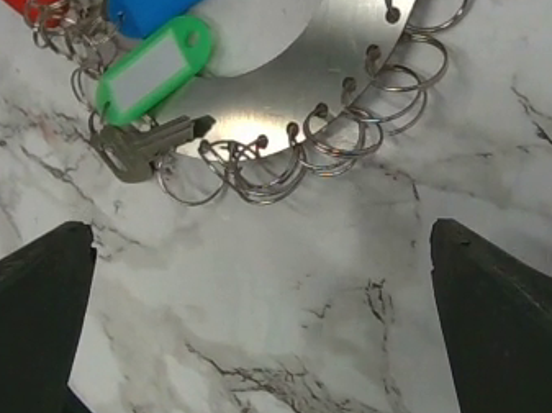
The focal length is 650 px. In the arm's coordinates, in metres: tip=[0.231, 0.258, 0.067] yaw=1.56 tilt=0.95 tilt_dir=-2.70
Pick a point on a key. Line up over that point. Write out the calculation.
Key: pixel (128, 149)
Spot straight below the gripper: (357, 206)
Gap right in the image: about -0.085 m
Gap up in the image: about 0.016 m
Image right, in the arm's axes = (cos(yaw), sin(yaw)) = (cos(1.56), sin(1.56)) = (0.011, 1.000)
Image up, in the arm's axes = (-sin(yaw), cos(yaw)) = (-1.000, 0.011)
Move = gap right * image right + gap up * image up = -0.085 * (0.011, 1.000) + 0.016 * (-1.000, 0.011) = (-0.017, -0.085) m
New position = tip + move = (0.231, 0.258) + (-0.017, -0.085) = (0.214, 0.173) m
Distance to move = sqrt((-0.017)^2 + (-0.085)^2) = 0.087 m
Lined up before the move (within 0.02 m)? 0.087 >= 0.02, so no
